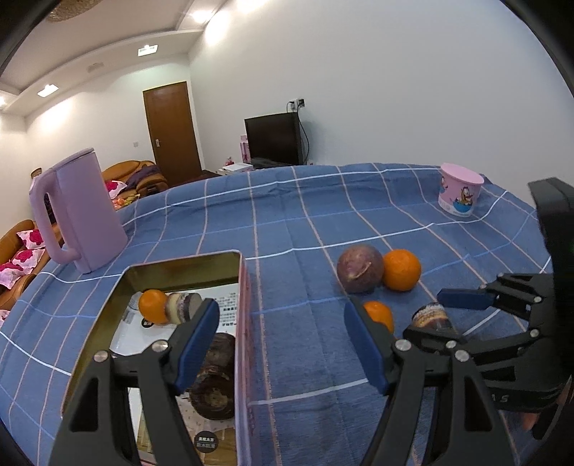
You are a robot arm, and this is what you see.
> How far back from the lens is the open pink tin at 242,305 in inches? Return JSON.
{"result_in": 6.5}
> i need the depth for the spot at 279,288
Answer in inches. Return JSON.
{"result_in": 9.2}
> What's the extra depth of the pink cartoon cup at 459,190 beyond the spot at 320,400 in inches? Return JSON.
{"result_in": 6.8}
